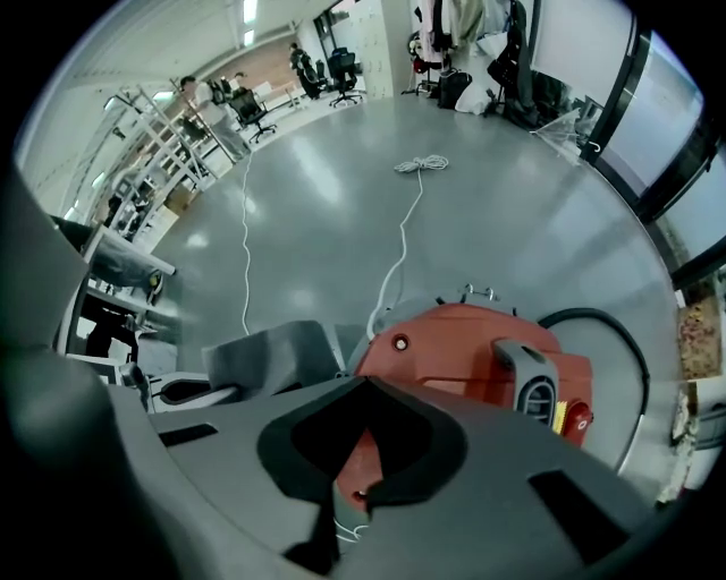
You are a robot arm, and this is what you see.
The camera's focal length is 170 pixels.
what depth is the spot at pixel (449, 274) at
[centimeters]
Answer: The depth is 55.7 centimeters.
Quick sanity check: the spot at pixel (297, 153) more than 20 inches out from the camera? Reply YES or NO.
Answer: YES
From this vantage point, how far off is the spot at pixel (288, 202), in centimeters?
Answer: Depth: 88.0 centimeters.
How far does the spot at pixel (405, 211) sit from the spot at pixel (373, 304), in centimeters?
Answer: Close to 43.1 centimeters.
